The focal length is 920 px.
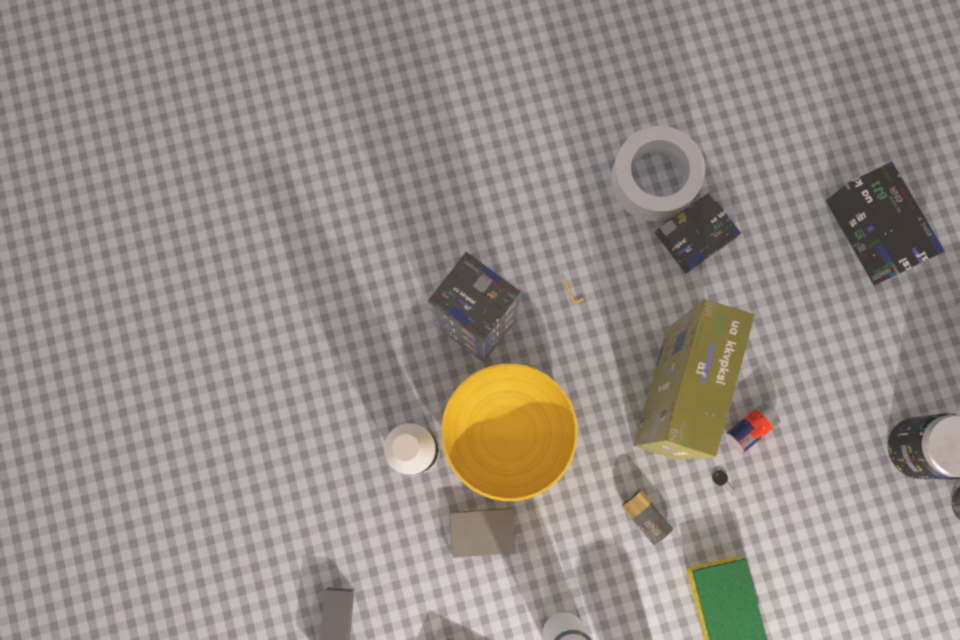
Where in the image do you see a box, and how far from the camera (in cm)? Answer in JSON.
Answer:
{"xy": [694, 382], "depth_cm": 97.1}

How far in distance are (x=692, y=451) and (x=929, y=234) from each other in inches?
17.15

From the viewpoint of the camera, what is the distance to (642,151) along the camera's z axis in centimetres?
121.9

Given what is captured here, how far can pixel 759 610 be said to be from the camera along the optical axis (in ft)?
3.62

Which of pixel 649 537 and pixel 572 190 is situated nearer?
pixel 649 537

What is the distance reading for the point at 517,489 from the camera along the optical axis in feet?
3.73

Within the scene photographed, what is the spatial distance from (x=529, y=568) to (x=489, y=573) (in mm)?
50

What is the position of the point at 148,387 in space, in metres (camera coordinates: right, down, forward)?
(-0.428, 0.087, 1.192)

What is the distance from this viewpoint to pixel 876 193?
3.745ft

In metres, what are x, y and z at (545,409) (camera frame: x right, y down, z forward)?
(0.083, 0.113, 1.168)

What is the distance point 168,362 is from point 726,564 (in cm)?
74.5

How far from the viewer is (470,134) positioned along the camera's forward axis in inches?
48.89

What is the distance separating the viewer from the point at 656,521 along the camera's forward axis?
1126mm

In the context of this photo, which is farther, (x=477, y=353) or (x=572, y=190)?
(x=572, y=190)

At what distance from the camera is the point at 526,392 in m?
1.17

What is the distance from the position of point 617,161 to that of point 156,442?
691 mm

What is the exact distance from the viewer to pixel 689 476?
1166mm
